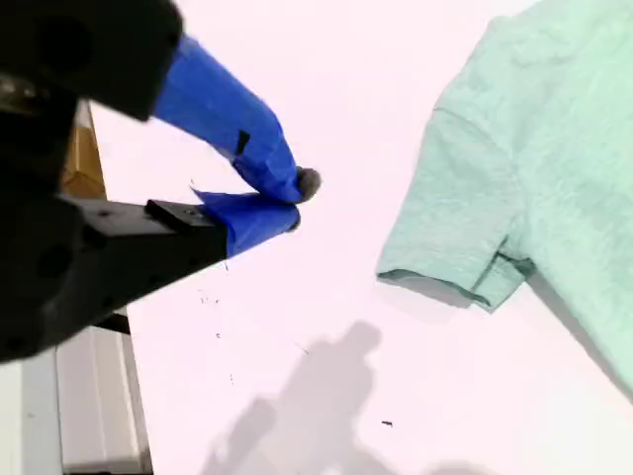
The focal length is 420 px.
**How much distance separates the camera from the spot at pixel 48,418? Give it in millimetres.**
Approx. 348 mm

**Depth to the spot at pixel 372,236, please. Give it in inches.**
Approx. 8.6 in

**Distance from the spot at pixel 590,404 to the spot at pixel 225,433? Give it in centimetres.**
Approx. 17.6 cm

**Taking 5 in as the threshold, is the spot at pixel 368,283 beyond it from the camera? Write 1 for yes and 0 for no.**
1

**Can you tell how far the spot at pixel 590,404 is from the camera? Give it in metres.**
Approx. 0.142 m

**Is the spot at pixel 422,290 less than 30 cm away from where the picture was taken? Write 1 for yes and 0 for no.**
1

